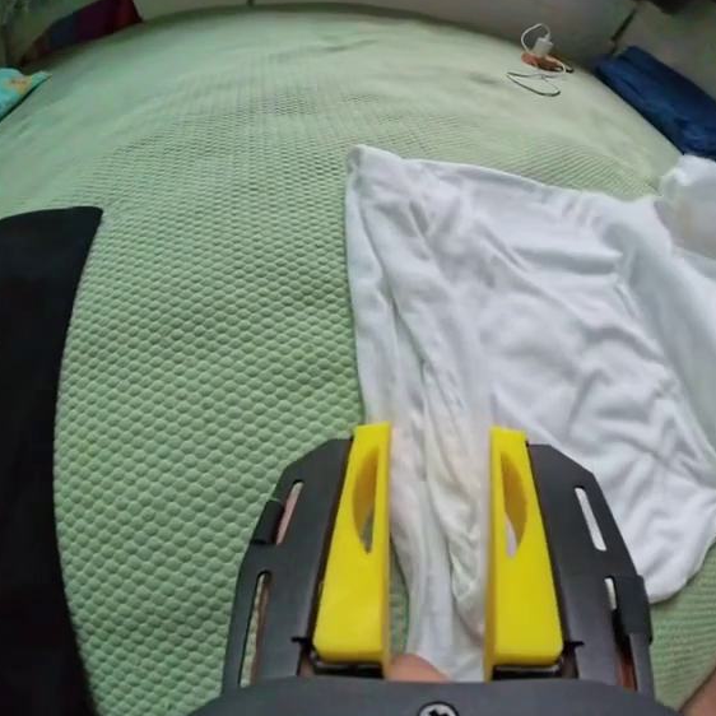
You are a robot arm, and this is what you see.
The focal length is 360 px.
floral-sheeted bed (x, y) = floral-sheeted bed not visible
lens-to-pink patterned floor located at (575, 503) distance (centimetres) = not visible
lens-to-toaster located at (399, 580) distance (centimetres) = not found
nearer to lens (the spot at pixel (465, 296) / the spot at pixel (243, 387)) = spot at pixel (243, 387)
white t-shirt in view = yes
